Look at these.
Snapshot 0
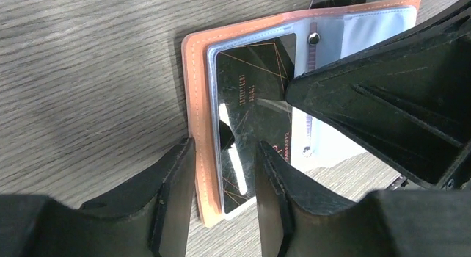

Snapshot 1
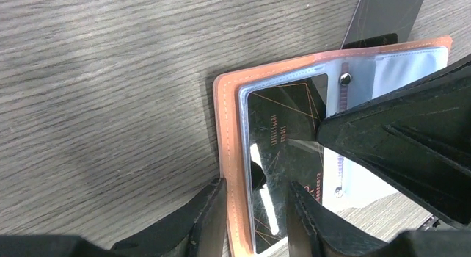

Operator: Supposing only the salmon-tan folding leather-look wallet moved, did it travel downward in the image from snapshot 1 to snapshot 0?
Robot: no
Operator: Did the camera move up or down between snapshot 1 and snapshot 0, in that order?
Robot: down
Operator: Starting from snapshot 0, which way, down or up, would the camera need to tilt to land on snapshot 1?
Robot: up
